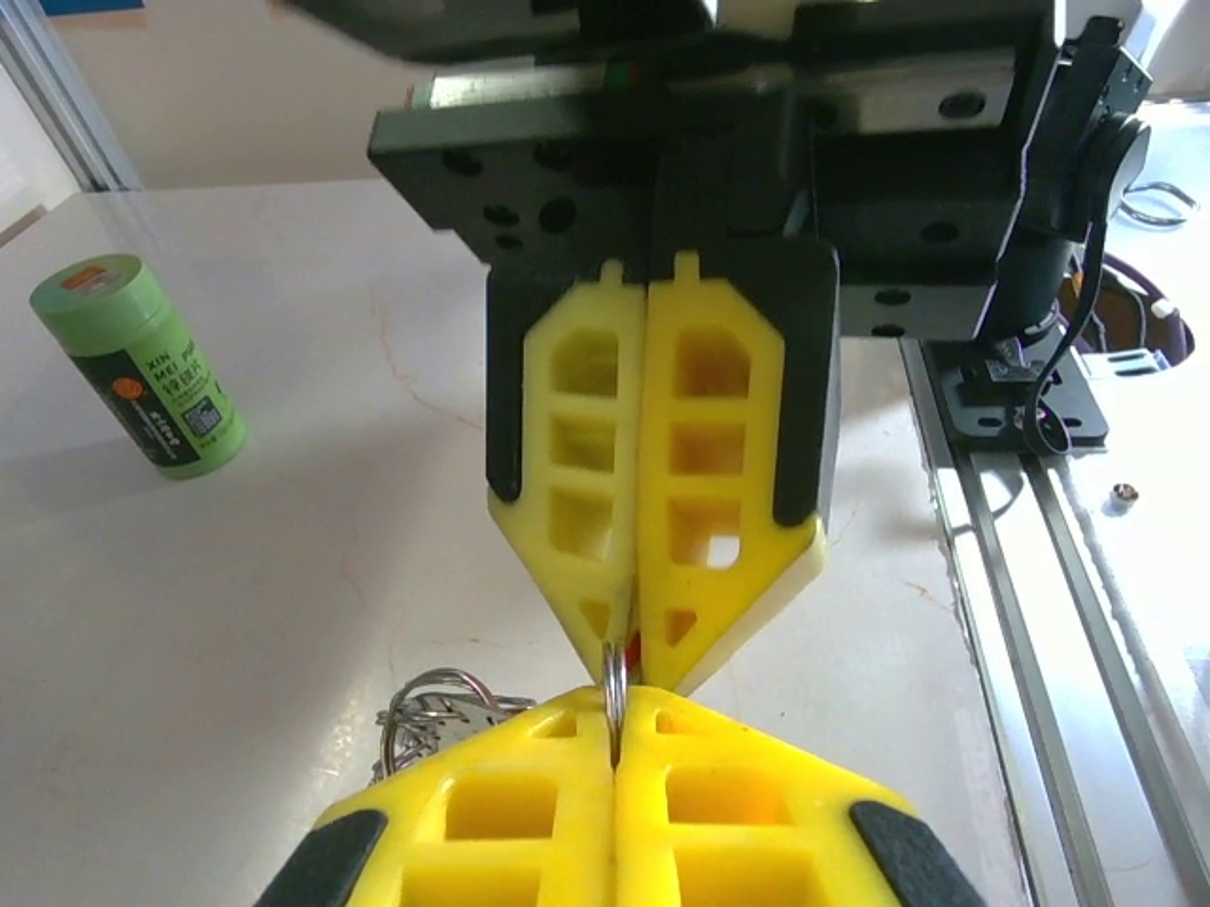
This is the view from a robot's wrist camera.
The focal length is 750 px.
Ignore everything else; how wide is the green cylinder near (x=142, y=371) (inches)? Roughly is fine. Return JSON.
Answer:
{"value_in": 2}
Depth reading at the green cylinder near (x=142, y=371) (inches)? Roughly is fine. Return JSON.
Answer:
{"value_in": 14}
